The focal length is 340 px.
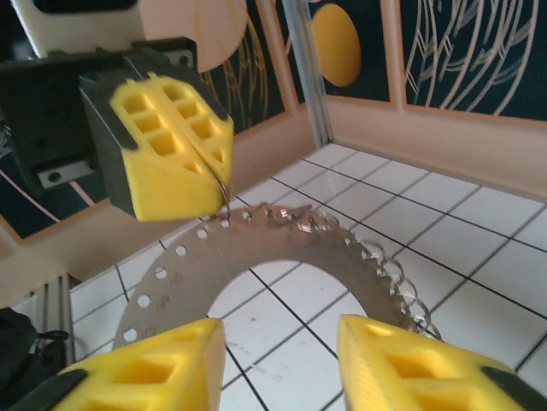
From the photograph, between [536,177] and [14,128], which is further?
[536,177]

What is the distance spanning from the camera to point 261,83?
0.83 metres

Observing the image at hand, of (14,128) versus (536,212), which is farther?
(536,212)

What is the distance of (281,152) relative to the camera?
91.9 cm

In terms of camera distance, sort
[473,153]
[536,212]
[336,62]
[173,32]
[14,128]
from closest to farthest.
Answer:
[14,128] < [536,212] < [473,153] < [173,32] < [336,62]

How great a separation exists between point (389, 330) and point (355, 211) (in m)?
0.57

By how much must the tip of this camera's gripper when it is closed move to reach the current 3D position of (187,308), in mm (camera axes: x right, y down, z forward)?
(-36, 4, 39)

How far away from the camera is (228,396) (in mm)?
402

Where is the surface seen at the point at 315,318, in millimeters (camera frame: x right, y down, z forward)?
(58, 149, 458)

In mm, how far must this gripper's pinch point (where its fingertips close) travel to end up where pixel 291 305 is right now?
411

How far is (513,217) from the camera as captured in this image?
508 millimetres

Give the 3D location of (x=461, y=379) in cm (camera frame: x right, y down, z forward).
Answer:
(3.3, 3.0, 5.9)

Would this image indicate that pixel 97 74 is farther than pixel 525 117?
No

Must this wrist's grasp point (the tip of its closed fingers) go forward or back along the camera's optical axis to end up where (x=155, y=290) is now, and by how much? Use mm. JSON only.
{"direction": "forward", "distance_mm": 38}

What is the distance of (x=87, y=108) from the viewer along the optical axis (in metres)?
0.13

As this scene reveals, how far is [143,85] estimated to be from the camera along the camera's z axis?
14.3 cm

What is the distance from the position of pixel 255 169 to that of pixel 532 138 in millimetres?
583

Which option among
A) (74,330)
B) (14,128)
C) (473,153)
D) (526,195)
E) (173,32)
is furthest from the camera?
(173,32)

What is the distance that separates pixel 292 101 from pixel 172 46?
2.438 ft

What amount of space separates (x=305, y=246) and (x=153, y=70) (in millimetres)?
103

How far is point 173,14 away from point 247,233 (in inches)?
27.82

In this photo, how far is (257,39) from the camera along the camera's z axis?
2.579ft

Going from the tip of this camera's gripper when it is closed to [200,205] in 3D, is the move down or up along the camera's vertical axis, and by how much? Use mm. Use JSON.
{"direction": "up", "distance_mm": 36}

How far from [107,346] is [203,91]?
1.666 feet

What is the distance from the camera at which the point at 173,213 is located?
0.14 metres

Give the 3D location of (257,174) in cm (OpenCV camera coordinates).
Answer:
(-4.1, -9.2, 89.6)

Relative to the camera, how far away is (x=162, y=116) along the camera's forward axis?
0.453ft
